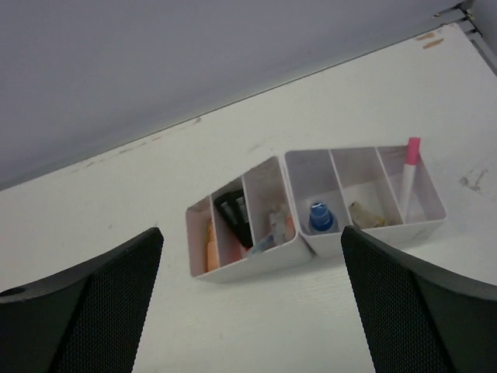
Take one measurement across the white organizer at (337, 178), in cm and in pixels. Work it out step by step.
Physical size ≈ 29.4 cm
Opposite edges: (187, 231), (430, 179)
Size in the image = √((430 − 187)² + (231 − 179)²) = 249 px
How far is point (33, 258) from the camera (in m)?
0.544
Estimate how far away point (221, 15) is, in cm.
43.0
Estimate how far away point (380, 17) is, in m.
0.487
